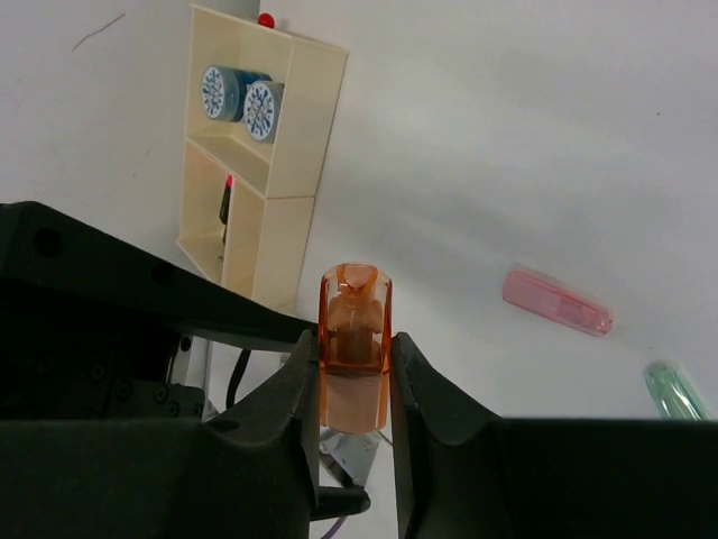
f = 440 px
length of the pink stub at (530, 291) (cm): 8.3
